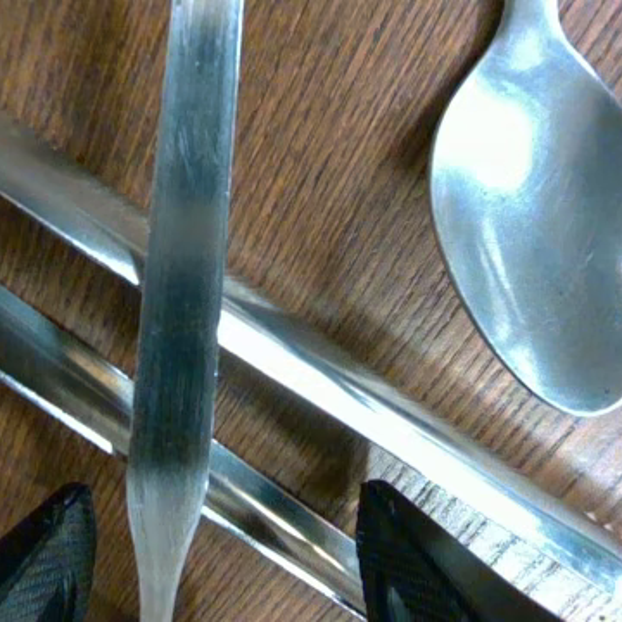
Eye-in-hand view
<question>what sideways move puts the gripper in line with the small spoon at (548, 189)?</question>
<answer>1.6 inches to the right</answer>
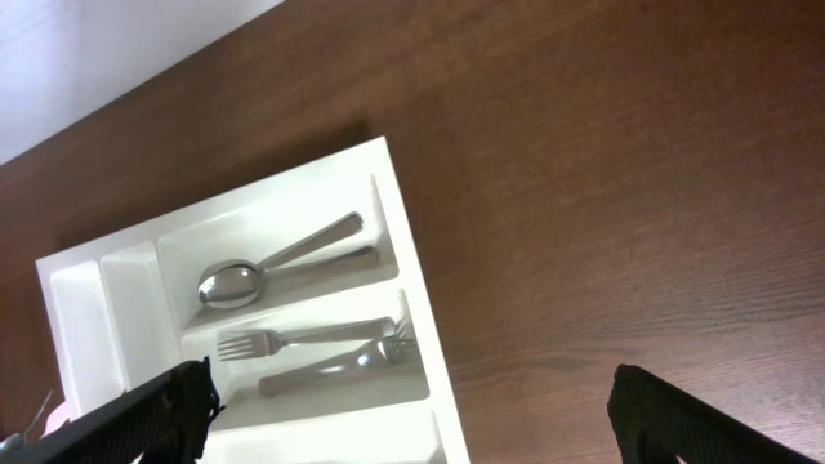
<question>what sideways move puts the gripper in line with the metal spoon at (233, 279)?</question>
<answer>7.1 inches to the left</answer>
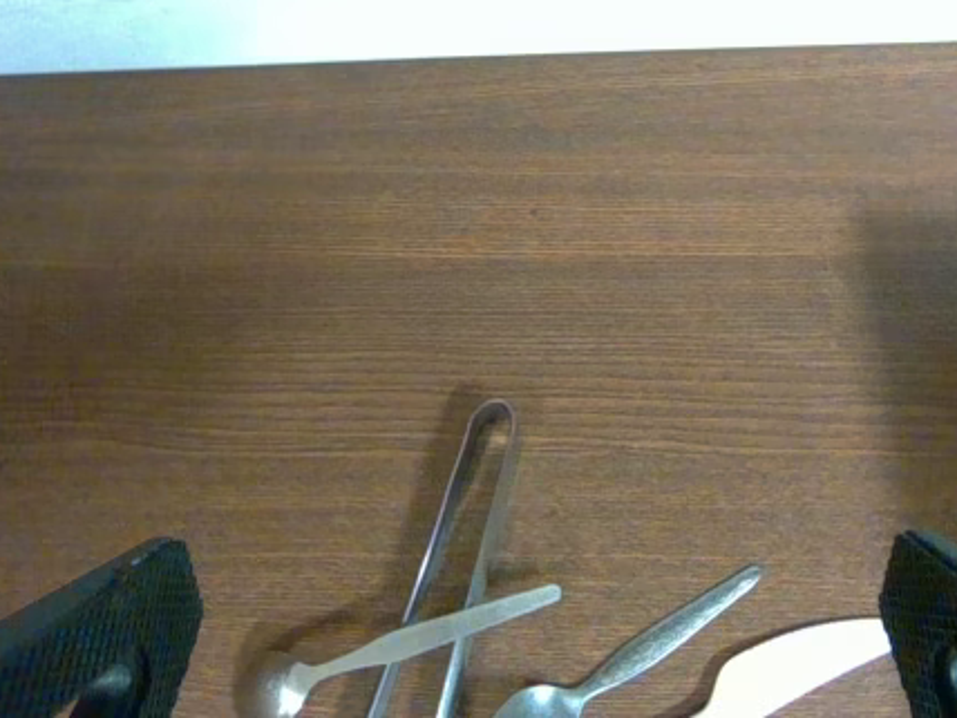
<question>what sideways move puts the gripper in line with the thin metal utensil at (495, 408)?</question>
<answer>0.9 inches to the left</answer>
